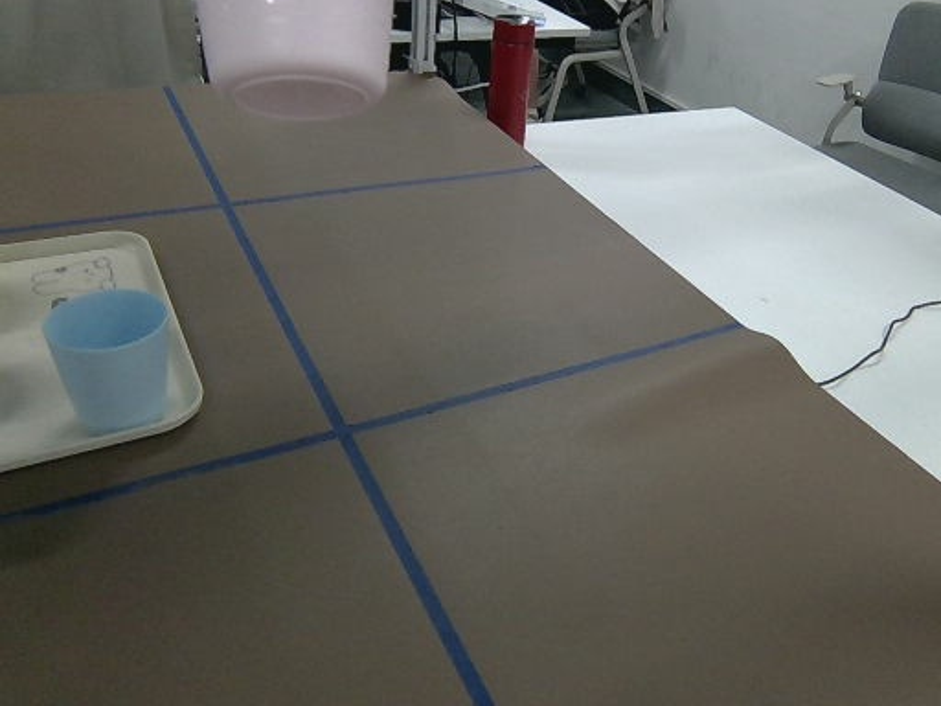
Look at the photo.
Operator: how long is the cup seen at (103, 337)
(Unit: centimeters) No need to be exact. Format: JSON
Robot: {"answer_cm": 10}
Operator: What's the depth to the cup seen at (103, 337)? (Unit: centimeters) No need to be exact. Format: JSON
Robot: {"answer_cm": 61}
